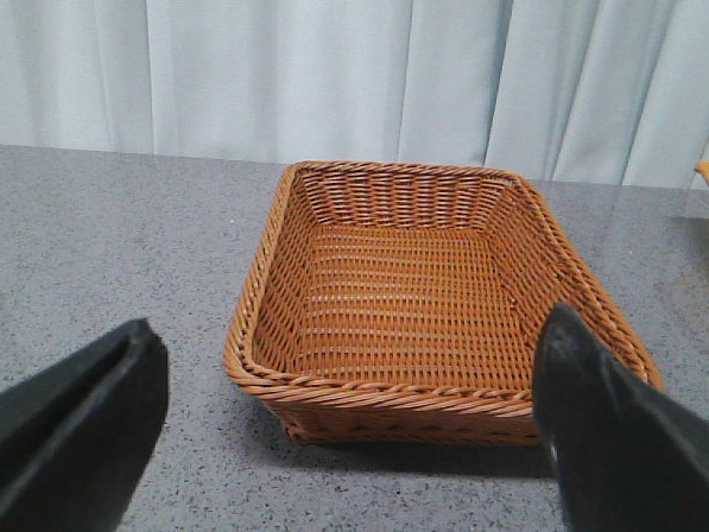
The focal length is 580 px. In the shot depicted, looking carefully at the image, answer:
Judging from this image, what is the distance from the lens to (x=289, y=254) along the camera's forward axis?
467 mm

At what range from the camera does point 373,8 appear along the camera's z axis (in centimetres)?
67.2

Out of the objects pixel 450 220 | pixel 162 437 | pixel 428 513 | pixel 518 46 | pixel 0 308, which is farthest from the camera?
pixel 518 46

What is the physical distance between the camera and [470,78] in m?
0.71

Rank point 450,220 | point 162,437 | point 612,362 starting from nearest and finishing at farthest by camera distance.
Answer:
point 612,362 < point 162,437 < point 450,220

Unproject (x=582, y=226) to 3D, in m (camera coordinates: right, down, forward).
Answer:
(0.259, -0.045, 0.657)

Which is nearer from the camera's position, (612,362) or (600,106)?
(612,362)

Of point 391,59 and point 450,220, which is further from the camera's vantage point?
point 391,59

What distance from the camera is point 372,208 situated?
59.2 cm

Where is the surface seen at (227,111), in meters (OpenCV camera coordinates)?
(-0.162, -0.198, 0.740)

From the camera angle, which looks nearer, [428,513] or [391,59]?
[428,513]

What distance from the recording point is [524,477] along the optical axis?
0.34m

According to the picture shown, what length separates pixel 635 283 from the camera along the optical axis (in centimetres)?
54.9

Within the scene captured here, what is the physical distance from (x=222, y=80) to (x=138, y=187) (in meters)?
0.17

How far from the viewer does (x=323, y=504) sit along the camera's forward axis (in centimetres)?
32.1

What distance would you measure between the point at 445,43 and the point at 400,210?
0.24m

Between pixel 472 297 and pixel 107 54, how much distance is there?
0.53 m

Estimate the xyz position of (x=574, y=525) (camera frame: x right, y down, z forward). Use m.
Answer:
(0.034, 0.040, 0.092)

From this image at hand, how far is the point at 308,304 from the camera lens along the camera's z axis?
1.518 feet

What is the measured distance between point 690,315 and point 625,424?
0.50 meters

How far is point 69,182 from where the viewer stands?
2.210 feet

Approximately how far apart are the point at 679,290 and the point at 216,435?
1.421 feet

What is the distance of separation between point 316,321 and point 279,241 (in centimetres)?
6.7
